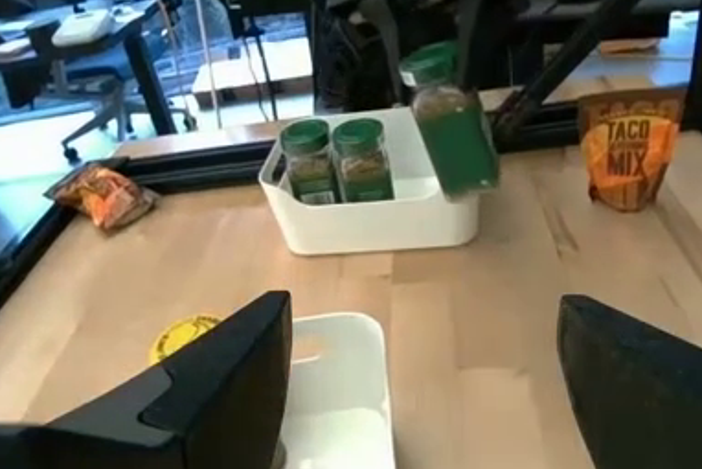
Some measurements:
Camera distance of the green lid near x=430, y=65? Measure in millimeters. 388 millimeters
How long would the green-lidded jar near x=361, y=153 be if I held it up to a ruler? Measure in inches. 2.8 inches
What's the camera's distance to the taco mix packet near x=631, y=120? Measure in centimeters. 49.1 centimeters
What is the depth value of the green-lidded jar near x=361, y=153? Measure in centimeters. 50.9 centimeters
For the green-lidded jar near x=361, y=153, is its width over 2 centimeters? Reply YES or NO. YES
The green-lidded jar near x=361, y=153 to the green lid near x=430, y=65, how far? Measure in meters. 0.137 meters
